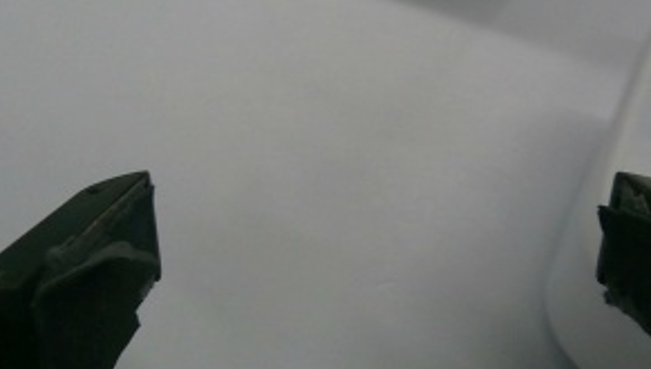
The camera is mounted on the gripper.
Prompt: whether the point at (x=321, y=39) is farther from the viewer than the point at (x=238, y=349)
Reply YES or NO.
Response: YES.

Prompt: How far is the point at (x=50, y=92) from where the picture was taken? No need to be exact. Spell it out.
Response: Ten inches.

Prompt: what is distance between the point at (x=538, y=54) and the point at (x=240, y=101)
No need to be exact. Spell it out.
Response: Six inches.

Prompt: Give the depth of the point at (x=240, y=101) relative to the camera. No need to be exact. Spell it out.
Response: Nine inches.

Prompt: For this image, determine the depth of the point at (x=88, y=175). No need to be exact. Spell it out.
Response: Eight inches.

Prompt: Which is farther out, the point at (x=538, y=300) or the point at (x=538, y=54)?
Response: The point at (x=538, y=54).

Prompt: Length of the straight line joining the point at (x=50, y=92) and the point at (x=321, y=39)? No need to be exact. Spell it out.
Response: Five inches.

